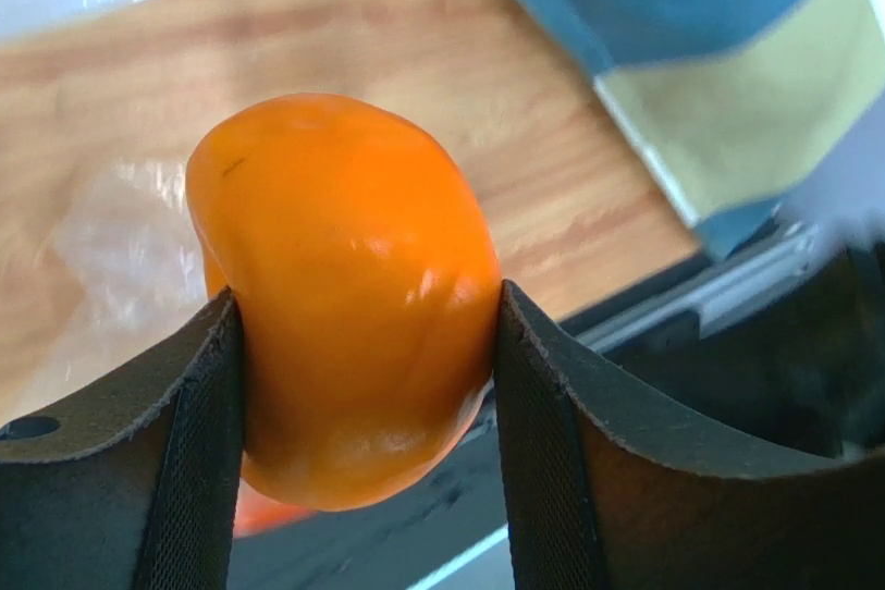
Measured across, the orange comes to 4.7 centimeters.
Physically, the orange is about 7.6 centimeters in length.
From the lens, the orange is about 11.5 centimeters away.
